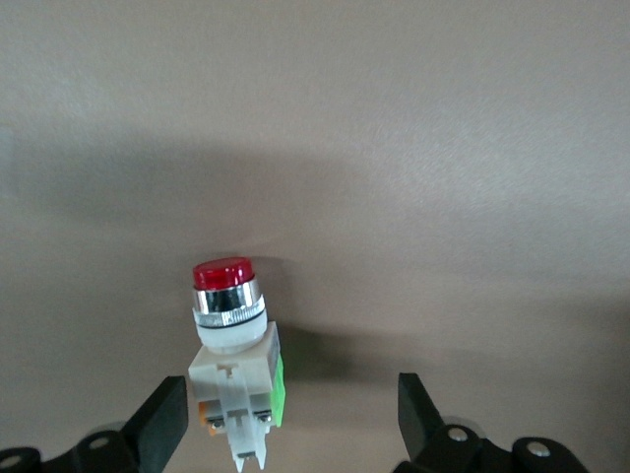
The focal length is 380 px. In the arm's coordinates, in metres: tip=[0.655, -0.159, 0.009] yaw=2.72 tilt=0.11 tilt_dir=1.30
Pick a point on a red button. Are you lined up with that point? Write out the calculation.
Red button: pixel (233, 334)
Where the gripper would land: (295, 363)
Error right in the image ≈ -0.023 m
Error up in the image ≈ 0.028 m
Image right, in the arm's axes = (cos(yaw), sin(yaw)) = (cos(2.72), sin(2.72)) = (-0.912, 0.409)
Image up, in the arm's axes = (-sin(yaw), cos(yaw)) = (-0.409, -0.912)
Move = error right × image right + error up × image up = -0.023 × (-0.912, 0.409) + 0.028 × (-0.409, -0.912) = (0.010, -0.035) m
Goal = tip + move = (0.655, -0.159) + (0.010, -0.035) = (0.665, -0.194) m
Length of the move = √(0.010² + (-0.035)²) = 0.036 m
Lined up (within 0.02 m)? 0.036 ≥ 0.02, so no
